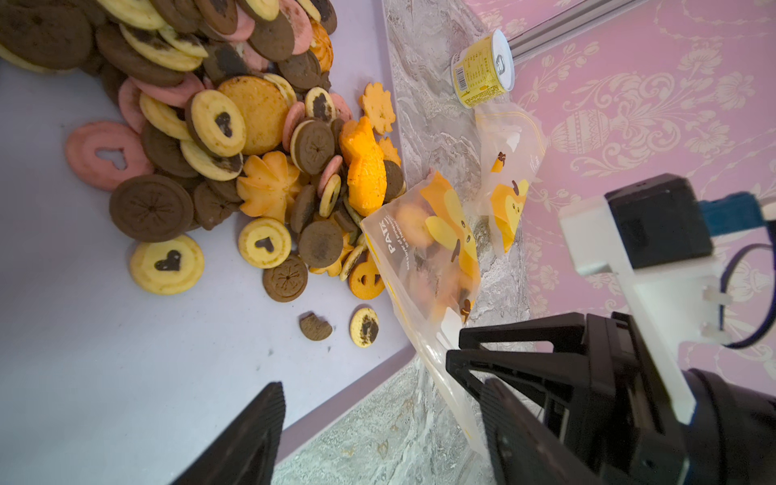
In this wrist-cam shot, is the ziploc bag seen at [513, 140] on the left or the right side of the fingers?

right

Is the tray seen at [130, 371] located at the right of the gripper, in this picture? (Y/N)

N

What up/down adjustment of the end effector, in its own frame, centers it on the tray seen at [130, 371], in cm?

2.2cm down

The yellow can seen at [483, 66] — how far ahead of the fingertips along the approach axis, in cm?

about 35.4cm

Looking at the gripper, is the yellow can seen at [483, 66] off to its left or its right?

right

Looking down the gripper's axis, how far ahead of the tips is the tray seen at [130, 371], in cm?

about 2.6cm

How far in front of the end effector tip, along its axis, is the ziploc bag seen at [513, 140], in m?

about 0.346m

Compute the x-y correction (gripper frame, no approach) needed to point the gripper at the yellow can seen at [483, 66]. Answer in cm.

13.1cm right, then 11.6cm up

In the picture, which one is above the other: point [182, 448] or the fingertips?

the fingertips

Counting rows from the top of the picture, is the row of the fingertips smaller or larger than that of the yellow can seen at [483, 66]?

larger

